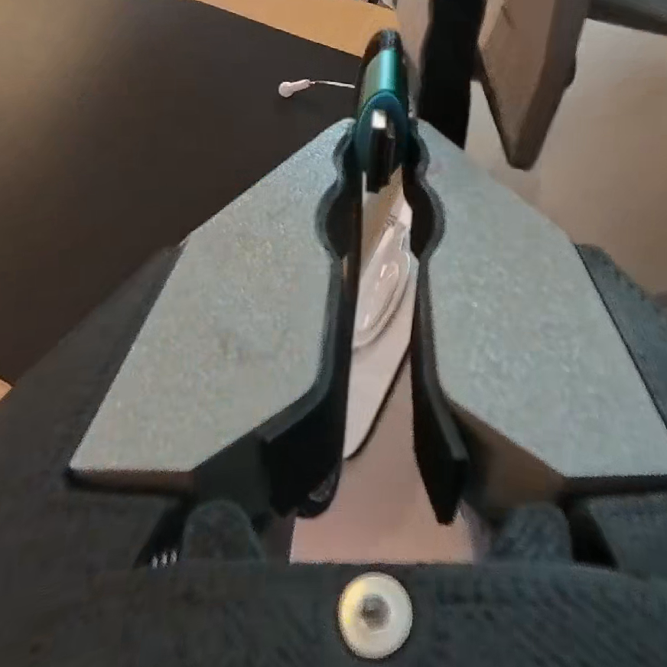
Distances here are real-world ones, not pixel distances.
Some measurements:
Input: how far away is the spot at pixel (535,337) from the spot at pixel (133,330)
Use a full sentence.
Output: The vector from the spot at pixel (133,330) to the spot at pixel (535,337) has a length of 53 mm.
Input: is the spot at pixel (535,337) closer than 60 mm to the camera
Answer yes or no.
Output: No
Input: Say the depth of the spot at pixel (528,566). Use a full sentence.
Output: Along the camera's viewing axis, the spot at pixel (528,566) is 58 mm out.
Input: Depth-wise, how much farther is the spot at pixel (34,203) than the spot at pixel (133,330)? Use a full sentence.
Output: The distance from the camera to the spot at pixel (34,203) exceeds that to the spot at pixel (133,330) by 346 mm.
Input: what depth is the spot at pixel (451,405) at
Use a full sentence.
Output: The depth at the spot at pixel (451,405) is 74 mm.
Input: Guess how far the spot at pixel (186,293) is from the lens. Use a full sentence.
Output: The z-distance from the camera to the spot at pixel (186,293) is 90 mm.
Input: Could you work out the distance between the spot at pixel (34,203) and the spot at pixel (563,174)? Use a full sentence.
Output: The segment joining the spot at pixel (34,203) and the spot at pixel (563,174) has a length of 351 mm.
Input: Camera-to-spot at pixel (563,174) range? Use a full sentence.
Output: The camera is separated from the spot at pixel (563,174) by 339 mm.
